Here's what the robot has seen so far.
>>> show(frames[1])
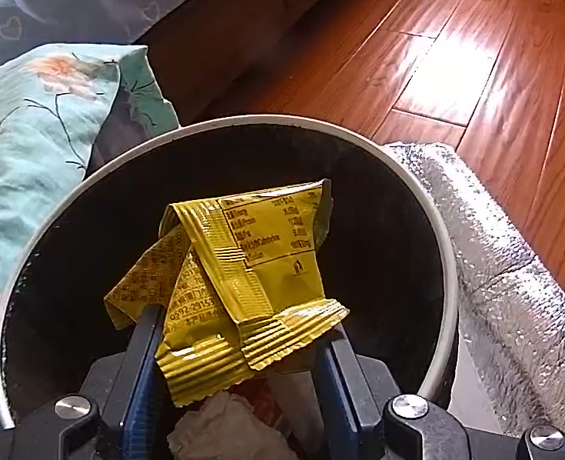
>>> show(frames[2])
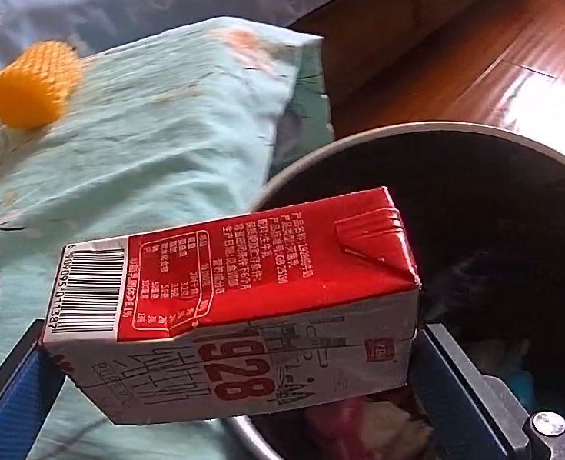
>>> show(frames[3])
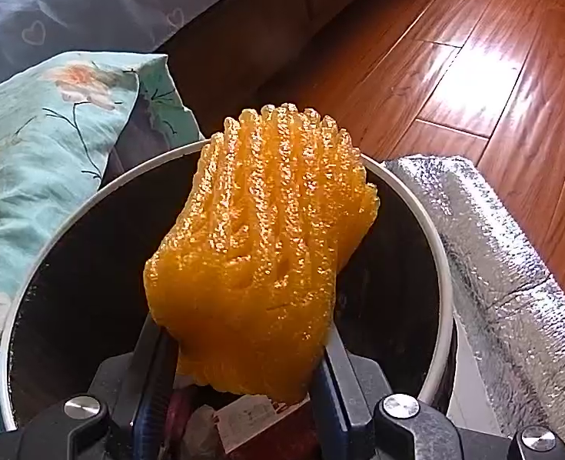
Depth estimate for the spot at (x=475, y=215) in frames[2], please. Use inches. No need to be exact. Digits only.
10
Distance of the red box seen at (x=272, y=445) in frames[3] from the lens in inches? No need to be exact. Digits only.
9
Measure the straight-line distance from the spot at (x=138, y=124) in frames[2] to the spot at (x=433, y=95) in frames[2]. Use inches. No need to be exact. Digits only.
35
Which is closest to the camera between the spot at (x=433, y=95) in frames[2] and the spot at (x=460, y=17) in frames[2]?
spot at (x=433, y=95) in frames[2]
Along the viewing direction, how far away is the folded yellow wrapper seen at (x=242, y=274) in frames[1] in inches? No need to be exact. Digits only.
4
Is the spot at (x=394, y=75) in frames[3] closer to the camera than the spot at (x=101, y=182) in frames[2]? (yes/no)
no
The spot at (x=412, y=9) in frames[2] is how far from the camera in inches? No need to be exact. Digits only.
39
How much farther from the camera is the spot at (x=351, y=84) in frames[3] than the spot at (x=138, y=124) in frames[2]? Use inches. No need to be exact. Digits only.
29
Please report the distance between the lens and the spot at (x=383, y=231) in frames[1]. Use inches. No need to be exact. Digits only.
9
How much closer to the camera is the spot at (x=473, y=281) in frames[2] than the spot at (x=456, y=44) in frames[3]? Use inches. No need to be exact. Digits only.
30
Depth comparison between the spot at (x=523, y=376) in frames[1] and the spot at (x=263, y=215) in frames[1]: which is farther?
spot at (x=523, y=376) in frames[1]
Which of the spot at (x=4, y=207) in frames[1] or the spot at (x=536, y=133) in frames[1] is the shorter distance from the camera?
spot at (x=4, y=207) in frames[1]
